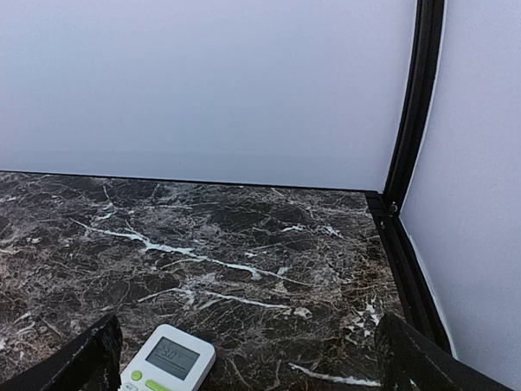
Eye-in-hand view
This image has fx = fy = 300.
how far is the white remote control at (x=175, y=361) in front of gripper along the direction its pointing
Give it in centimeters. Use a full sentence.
In the pointing direction, the distance still to close between the jaws and the white remote control at (x=175, y=361) is 5.8 cm.
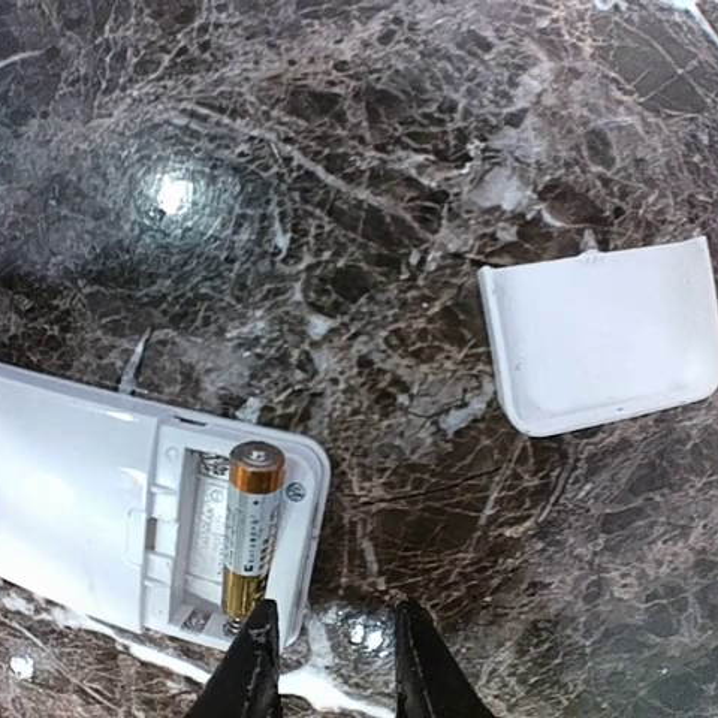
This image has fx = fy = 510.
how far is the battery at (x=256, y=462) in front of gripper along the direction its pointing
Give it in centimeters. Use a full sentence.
In the pointing direction, the distance still to close between the jaws and the battery at (x=256, y=462) is 1.3 cm.
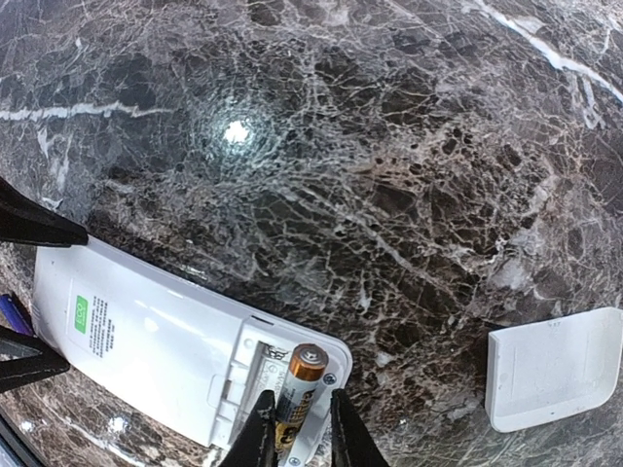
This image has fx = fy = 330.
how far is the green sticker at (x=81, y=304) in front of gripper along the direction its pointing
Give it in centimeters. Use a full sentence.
In the pointing direction, the distance still to close between the jaws and the green sticker at (x=81, y=304) is 2.3 cm.
